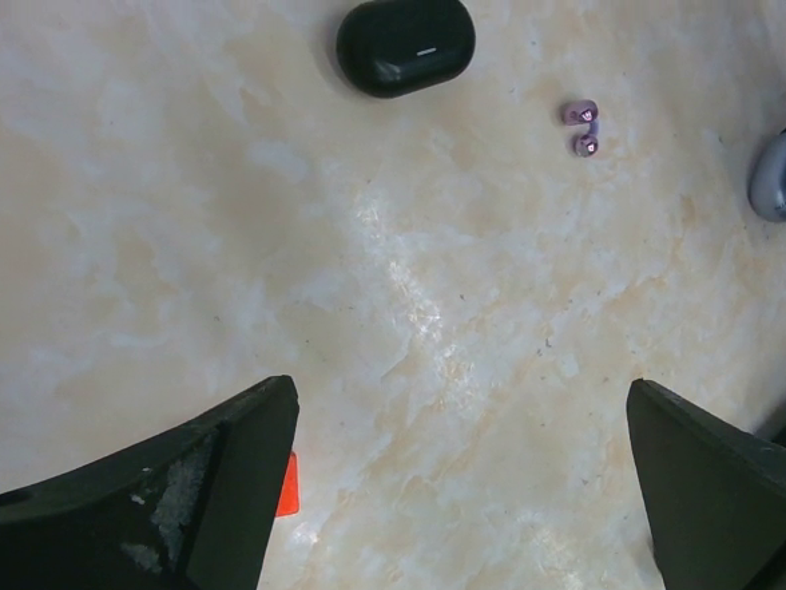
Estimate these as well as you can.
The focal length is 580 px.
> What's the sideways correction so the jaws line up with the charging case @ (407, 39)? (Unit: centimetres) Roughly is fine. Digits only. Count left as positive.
2
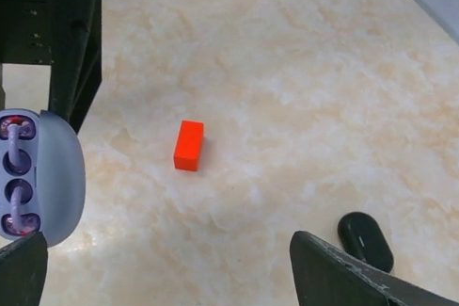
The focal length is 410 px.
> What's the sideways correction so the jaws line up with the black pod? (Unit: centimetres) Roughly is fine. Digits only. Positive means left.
-17
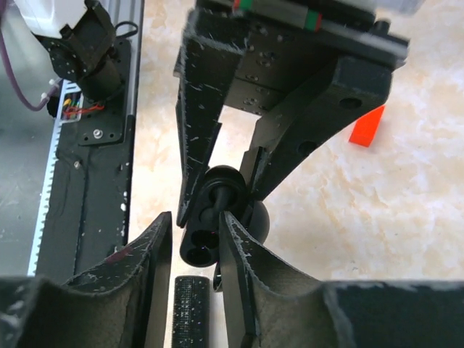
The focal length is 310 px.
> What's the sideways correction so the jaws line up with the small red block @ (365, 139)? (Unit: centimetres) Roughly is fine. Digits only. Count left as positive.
-20
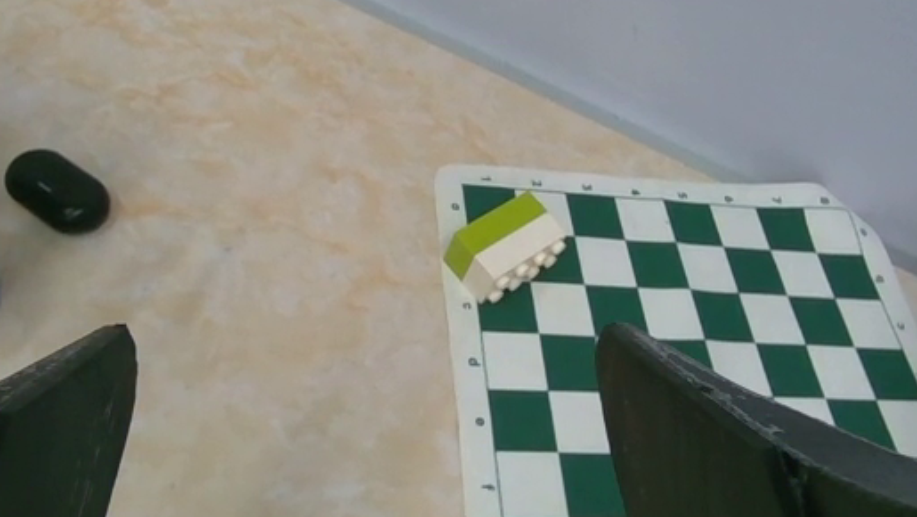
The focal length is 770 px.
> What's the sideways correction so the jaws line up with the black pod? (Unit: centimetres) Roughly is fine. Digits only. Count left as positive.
18
